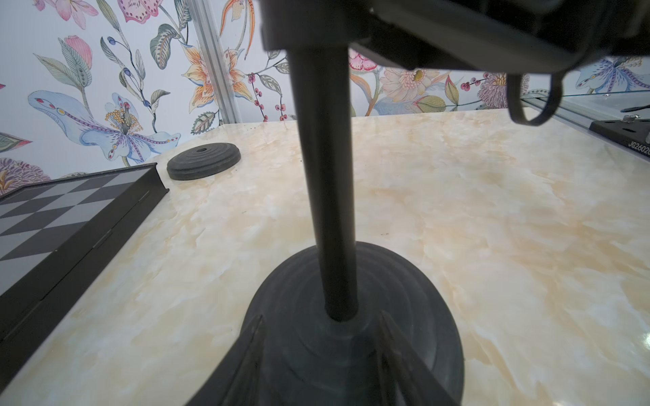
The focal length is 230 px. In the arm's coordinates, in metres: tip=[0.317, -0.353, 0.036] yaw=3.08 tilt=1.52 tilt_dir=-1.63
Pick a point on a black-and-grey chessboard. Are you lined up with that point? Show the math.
Black-and-grey chessboard: pixel (52, 218)
Where the gripper would land, going straight down: (322, 326)
Gap right in the picture ~ -0.235 m
Gap up in the picture ~ 0.106 m
Picture right, in the arm's axes = (cos(yaw), sin(yaw)) = (cos(3.08), sin(3.08)) = (-0.998, 0.062)
Picture up, in the arm's axes = (-sin(yaw), cos(yaw)) = (-0.062, -0.998)
Move = gap right * picture right + gap up * picture up = -0.235 * (-0.998, 0.062) + 0.106 * (-0.062, -0.998) = (0.228, -0.120) m
Target = tip + move = (0.317, -0.353) + (0.228, -0.120) = (0.545, -0.473) m
Distance to move = sqrt(0.228**2 + (-0.120)**2) = 0.258 m
Lined up (within 0.02 m)? 0.258 >= 0.02, so no
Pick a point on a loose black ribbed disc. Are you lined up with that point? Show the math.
Loose black ribbed disc: pixel (204, 160)
Where the gripper would land, going straight down: (322, 326)
Gap right in the picture ~ -0.178 m
Gap up in the picture ~ 0.266 m
Picture right, in the arm's axes = (cos(yaw), sin(yaw)) = (cos(3.08), sin(3.08)) = (-0.998, 0.062)
Picture up, in the arm's axes = (-sin(yaw), cos(yaw)) = (-0.062, -0.998)
Move = gap right * picture right + gap up * picture up = -0.178 * (-0.998, 0.062) + 0.266 * (-0.062, -0.998) = (0.161, -0.277) m
Target = tip + move = (0.317, -0.353) + (0.161, -0.277) = (0.478, -0.630) m
Distance to move = sqrt(0.161**2 + (-0.277)**2) = 0.320 m
Lined up (within 0.02 m)? 0.320 >= 0.02, so no
